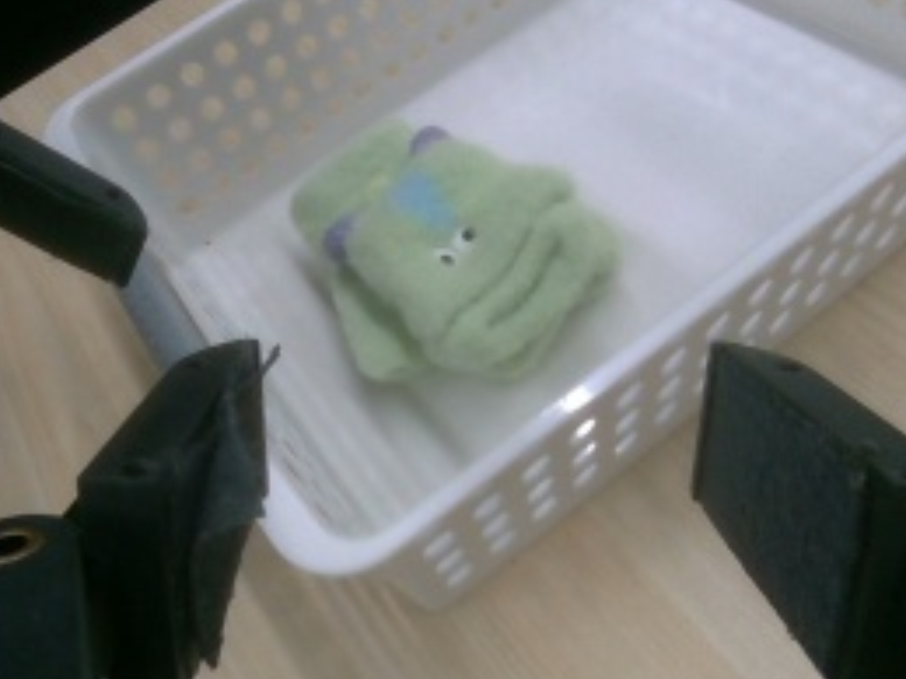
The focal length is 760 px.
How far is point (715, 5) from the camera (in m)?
0.33
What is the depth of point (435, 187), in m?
0.25
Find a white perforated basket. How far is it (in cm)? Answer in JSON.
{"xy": [774, 78], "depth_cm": 30.0}
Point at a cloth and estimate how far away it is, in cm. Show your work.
Pixel: (466, 246)
Opposite edges: (345, 333), (550, 169)
Size in the image = √((550 − 345)² + (333 − 169)²) = 263 px
Real size ≈ 8.5 cm
Distance = focal length × real size ÷ size in the image = 760 × 8.5 ÷ 263 = 24.6 cm
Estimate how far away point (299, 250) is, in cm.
31.3
